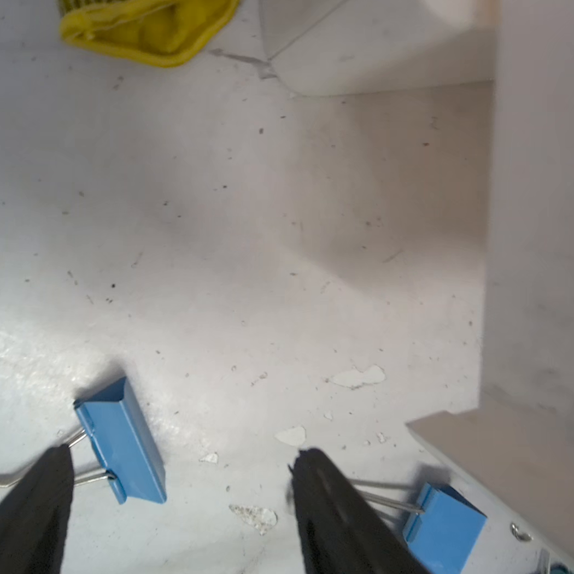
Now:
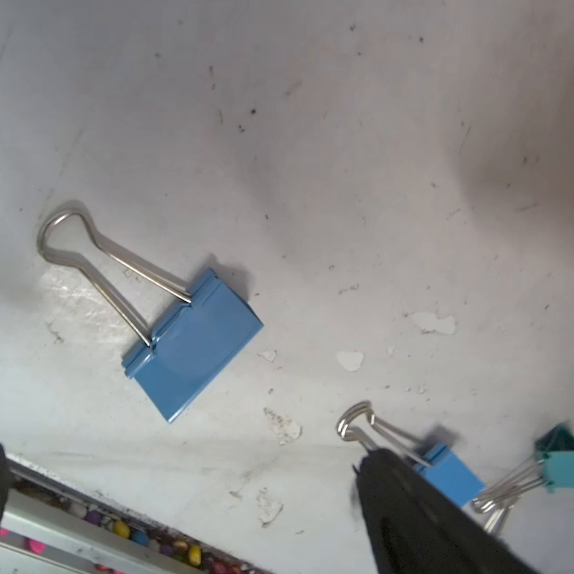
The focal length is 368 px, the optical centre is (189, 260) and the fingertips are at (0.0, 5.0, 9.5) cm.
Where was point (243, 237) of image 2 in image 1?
[144, 373]
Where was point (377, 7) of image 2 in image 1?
[178, 183]
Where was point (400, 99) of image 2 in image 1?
[230, 229]
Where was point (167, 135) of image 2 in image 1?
[54, 327]
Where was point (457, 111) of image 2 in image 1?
[284, 217]
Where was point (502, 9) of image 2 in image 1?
[280, 140]
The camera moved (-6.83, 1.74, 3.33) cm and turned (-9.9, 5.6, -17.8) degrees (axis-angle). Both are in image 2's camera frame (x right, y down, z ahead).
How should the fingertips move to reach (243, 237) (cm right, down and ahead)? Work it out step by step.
Same point in image 1: (144, 373)
Lens distortion: small
With the camera's turn undone = (144, 373) rotated by (9.9, -5.6, 17.8) degrees = (87, 285)
Parallax in x = 87 − 243 = -156 px
Pixels from centre = 87 − 189 = -102 px
Depth = (focal length × move right − pixels from centre × move ahead) / parallax = (368 × (-6.83) − (-102) × 3.33) / (-156) = (-2513.44 − (-339.66)) / (-156) = -2173.78 / (-156) = 13.9 cm
Right of the camera = (x − centre x) × depth / focal length = (243 − 189) × 13.9 / 368 = 2.0 cm
Down from the camera = (y − centre y) × depth / focal length = (237 − 260) × 13.9 / 368 = -0.9 cm
From the fingertips = (right, down, depth) − fingertips = (2.0, -0.9, 13.9) − (0.0, 5.0, 9.5) = (2.0, -5.9, 4.4) cm
Between the fingers? no
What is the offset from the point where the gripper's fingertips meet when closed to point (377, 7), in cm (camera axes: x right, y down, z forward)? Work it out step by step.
Same point in image 1: (178, 183)
Lens distortion: small
With the camera's turn undone = (178, 183) rotated by (9.9, -5.6, 17.8) degrees = (177, 109)
Parallax in x = 177 − 377 = -200 px
Pixels from centre = 177 − 189 = -12 px
Depth = (focal length × move right − pixels from centre × move ahead) / parallax = (368 × (-6.83) − (-12) × 3.33) / (-200) = (-2513.44 − (-39.96)) / (-200) = -2473.48 / (-200) = 12.4 cm
Right of the camera ≈ 6.4 cm
Down from the camera ≈ -8.0 cm
From the fingertips = (right, down, depth) − fingertips = (6.4, -8.0, 12.4) − (0.0, 5.0, 9.5) = (6.4, -13.0, 2.9) cm
Between the fingers? no
